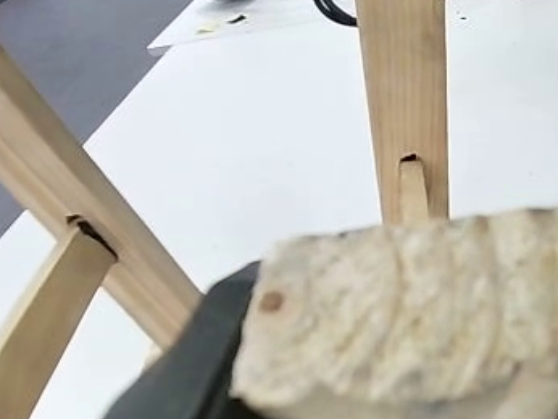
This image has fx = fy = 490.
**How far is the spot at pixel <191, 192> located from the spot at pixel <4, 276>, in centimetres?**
16.8 centimetres

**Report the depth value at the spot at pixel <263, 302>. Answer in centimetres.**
6.5 centimetres

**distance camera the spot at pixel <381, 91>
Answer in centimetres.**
21.6 centimetres

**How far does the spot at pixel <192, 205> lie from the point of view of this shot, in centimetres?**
49.4 centimetres

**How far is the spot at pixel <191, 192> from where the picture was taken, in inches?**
20.1 inches

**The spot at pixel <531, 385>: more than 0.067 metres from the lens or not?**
No

